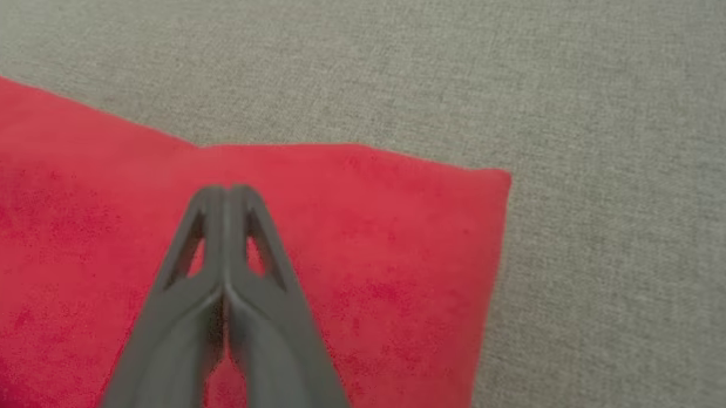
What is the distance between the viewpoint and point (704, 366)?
0.470 feet

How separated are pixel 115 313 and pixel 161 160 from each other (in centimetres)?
4.3

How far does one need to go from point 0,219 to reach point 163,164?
46 mm

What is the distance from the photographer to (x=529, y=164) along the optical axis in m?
0.178

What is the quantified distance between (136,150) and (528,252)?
0.106 meters

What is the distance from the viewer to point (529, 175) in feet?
0.577

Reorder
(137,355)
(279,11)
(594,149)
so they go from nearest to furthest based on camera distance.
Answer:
(137,355)
(594,149)
(279,11)

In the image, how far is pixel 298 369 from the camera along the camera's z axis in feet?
0.218

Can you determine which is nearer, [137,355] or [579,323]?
[137,355]

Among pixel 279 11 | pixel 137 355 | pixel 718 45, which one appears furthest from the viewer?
pixel 279 11

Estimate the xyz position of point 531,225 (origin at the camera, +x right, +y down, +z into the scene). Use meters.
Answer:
(0.044, 0.005, 0.166)

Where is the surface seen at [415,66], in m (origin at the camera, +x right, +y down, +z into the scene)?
(0.019, -0.049, 0.209)

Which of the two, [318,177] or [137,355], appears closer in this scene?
[137,355]

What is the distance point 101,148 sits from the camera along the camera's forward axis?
146mm

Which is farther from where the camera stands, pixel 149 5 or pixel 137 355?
pixel 149 5

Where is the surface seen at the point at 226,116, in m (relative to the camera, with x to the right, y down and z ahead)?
(-0.048, -0.031, 0.198)

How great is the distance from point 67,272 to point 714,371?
144 millimetres

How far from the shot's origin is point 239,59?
0.714ft

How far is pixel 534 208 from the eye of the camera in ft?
0.556

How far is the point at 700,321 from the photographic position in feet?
0.489

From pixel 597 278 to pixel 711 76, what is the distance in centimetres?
8.9

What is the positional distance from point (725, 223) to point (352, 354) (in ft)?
0.353

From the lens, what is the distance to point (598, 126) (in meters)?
0.186
